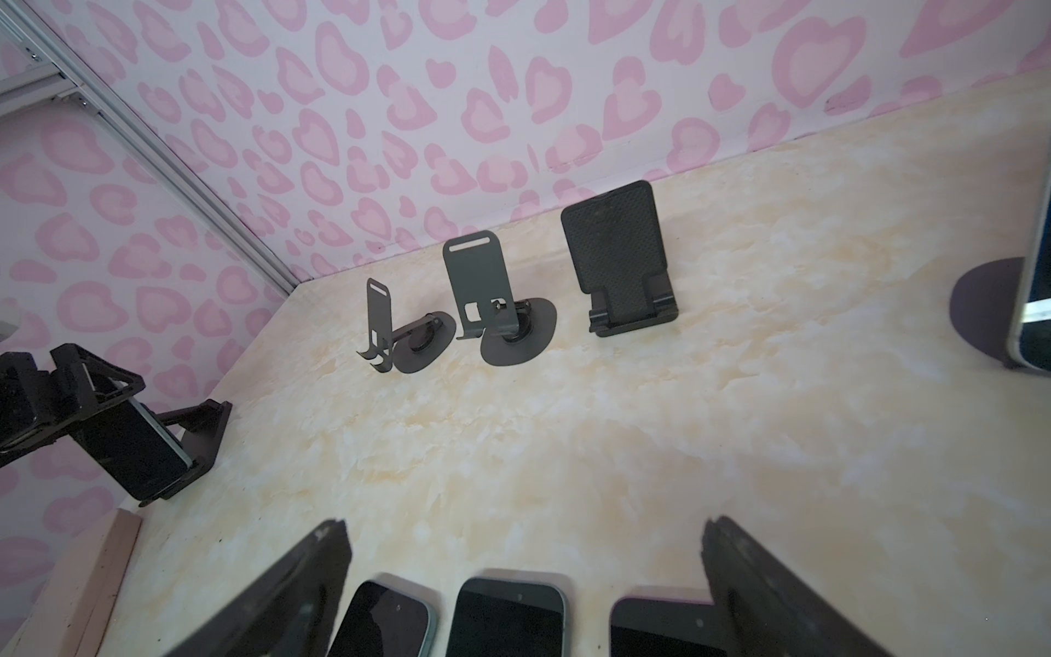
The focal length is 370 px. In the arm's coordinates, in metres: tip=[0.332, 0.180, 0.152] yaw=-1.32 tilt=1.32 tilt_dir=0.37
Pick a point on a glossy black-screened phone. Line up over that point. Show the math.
Glossy black-screened phone: pixel (665, 628)
Where the gripper would land: (635, 638)
Gap right in the picture ≈ 0.015 m
Gap up in the picture ≈ 0.002 m
Picture right, in the arm's axes = (cos(yaw), sin(yaw)) = (cos(-1.32), sin(-1.32)) = (0.248, -0.969)
Picture up, in the arm's axes = (-sin(yaw), cos(yaw)) = (0.969, 0.248)
Move = gap right × picture right + gap up × picture up = 0.015 × (0.248, -0.969) + 0.002 × (0.969, 0.248) = (0.006, -0.014) m
Goal = tip + move = (0.332, 0.180) + (0.006, -0.014) = (0.338, 0.166) m
Distance to move = √(0.006² + (-0.014)²) = 0.015 m
Lined up before moving (within 0.02 m)? 0.015 < 0.02, so yes
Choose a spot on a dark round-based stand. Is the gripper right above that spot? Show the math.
Dark round-based stand: pixel (509, 350)
Where the gripper would land: (635, 638)
Gap right in the picture ≈ -0.073 m
Gap up in the picture ≈ 0.215 m
Picture right, in the arm's axes = (cos(yaw), sin(yaw)) = (cos(-1.32), sin(-1.32)) = (0.248, -0.969)
Picture up, in the arm's axes = (-sin(yaw), cos(yaw)) = (0.969, 0.248)
Move = gap right × picture right + gap up × picture up = -0.073 × (0.248, -0.969) + 0.215 × (0.969, 0.248) = (0.190, 0.124) m
Goal = tip + move = (0.332, 0.180) + (0.190, 0.124) = (0.522, 0.304) m
Distance to move = √(0.190² + 0.124²) = 0.227 m
Lined up (within 0.02 m)? 0.227 ≥ 0.02, so no
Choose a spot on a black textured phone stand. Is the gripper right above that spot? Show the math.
Black textured phone stand: pixel (611, 226)
Where the gripper would land: (635, 638)
Gap right in the picture ≈ 0.050 m (measured parallel to the ground, though from here the point appears left of the landing spot)
Gap up in the picture ≈ 0.218 m
Picture right, in the arm's axes = (cos(yaw), sin(yaw)) = (cos(-1.32), sin(-1.32)) = (0.248, -0.969)
Picture up, in the arm's axes = (-sin(yaw), cos(yaw)) = (0.969, 0.248)
Move = gap right × picture right + gap up × picture up = 0.050 × (0.248, -0.969) + 0.218 × (0.969, 0.248) = (0.224, 0.006) m
Goal = tip + move = (0.332, 0.180) + (0.224, 0.006) = (0.556, 0.186) m
Distance to move = √(0.224² + 0.006²) = 0.224 m
Lined up (within 0.02 m)? 0.224 ≥ 0.02, so no
